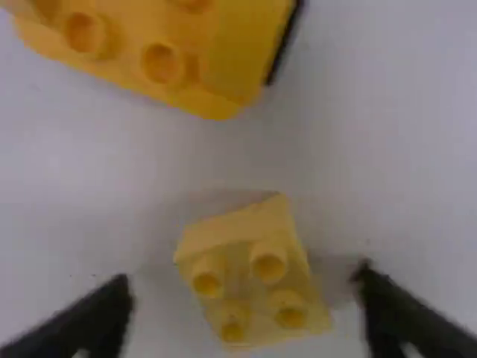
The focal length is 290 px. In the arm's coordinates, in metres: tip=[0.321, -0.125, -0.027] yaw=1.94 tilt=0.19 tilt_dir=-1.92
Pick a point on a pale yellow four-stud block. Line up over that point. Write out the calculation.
Pale yellow four-stud block: pixel (251, 275)
Spot straight below the gripper: (246, 287)
Offset right in the image ~ 0.005 m
Offset up in the image ~ 0.018 m
Image right, in the arm's axes = (cos(yaw), sin(yaw)) = (cos(1.94), sin(1.94)) = (-0.361, 0.933)
Image up, in the arm's axes = (-sin(yaw), cos(yaw)) = (-0.933, -0.361)
Move = offset right * image right + offset up * image up = 0.005 * (-0.361, 0.933) + 0.018 * (-0.933, -0.361) = (-0.019, -0.002) m
Goal = tip + move = (0.321, -0.125) + (-0.019, -0.002) = (0.302, -0.127) m
Length of the move = sqrt((-0.019)**2 + (-0.002)**2) = 0.019 m
Lined up to begin with (within 0.02 m)? 0.019 < 0.02, so yes
